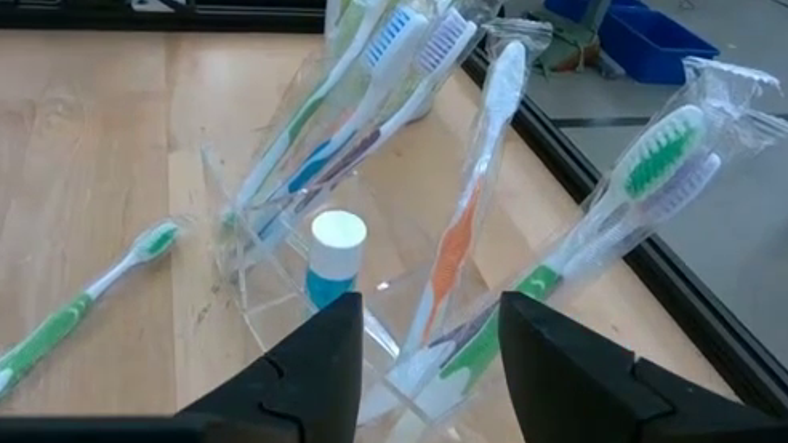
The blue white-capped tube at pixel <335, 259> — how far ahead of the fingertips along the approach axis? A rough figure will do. About 10cm
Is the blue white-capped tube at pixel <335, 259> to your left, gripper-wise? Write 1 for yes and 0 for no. 1
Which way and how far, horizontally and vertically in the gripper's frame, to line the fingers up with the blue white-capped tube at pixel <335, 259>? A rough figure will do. Left: 3cm and down: 3cm
